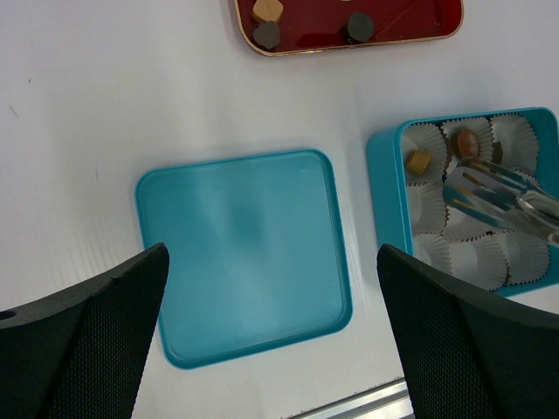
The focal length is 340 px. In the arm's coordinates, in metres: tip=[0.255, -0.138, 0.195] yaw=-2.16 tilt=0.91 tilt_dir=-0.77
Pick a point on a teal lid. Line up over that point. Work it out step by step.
Teal lid: at (244, 253)
Where the gripper would land: (232, 233)
Error right in the image ≈ 0.011 m
Error up in the image ≈ -0.019 m
Image right, in the arm's axes = (cos(yaw), sin(yaw)) = (cos(-2.16), sin(-2.16)) = (-0.556, -0.831)
Image up, in the arm's axes = (-sin(yaw), cos(yaw)) = (0.831, -0.556)
Move = error right × image right + error up × image up = 0.011 × (-0.556, -0.831) + (-0.019) × (0.831, -0.556) = (-0.022, 0.001) m
New position = tip + move = (0.255, -0.138) + (-0.022, 0.001) = (0.233, -0.137) m
Length of the move = √((-0.022)² + 0.001²) = 0.022 m
Lined up before the move (within 0.02 m)? 0.022 ≥ 0.02, so no
